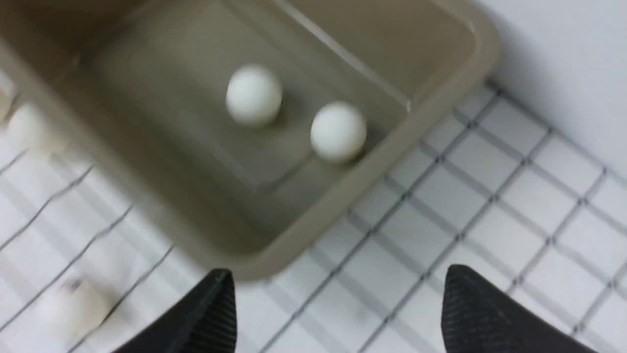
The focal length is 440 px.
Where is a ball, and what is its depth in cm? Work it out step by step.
Location: (338, 126)
Endpoints: (327, 160), (350, 104)
Apparent span = sqrt((350 - 327)^2 + (160 - 104)^2) = 61 px
Real span ≈ 4.3 cm
Distance = focal length * real span / apparent span = 440 * 4.3 / 61 = 31.0 cm
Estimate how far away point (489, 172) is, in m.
0.363
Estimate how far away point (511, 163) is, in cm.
36.6
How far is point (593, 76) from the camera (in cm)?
28.6
